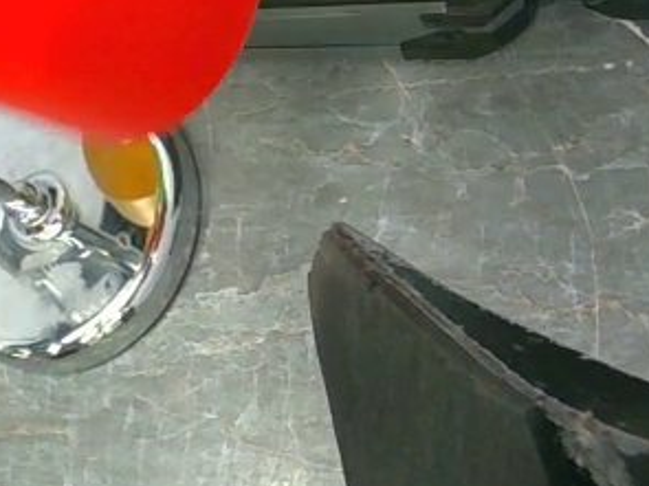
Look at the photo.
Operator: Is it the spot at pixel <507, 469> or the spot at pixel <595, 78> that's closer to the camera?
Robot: Between the spot at pixel <507, 469> and the spot at pixel <595, 78>, the lens is nearest to the spot at pixel <507, 469>.
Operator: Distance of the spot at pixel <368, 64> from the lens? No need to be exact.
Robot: The range from the camera to the spot at pixel <368, 64> is 0.43 m.
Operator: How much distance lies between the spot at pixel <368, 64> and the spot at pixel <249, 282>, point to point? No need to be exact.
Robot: Going straight from the spot at pixel <368, 64> to the spot at pixel <249, 282> covers 0.11 m.
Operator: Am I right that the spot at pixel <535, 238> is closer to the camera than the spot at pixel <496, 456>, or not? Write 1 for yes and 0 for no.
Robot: 0
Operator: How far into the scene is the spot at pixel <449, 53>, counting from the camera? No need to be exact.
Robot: Relative to the camera, the spot at pixel <449, 53> sits at a depth of 0.40 m.
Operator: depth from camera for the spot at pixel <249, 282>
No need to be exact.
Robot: The distance between the lens and the spot at pixel <249, 282> is 0.42 m.
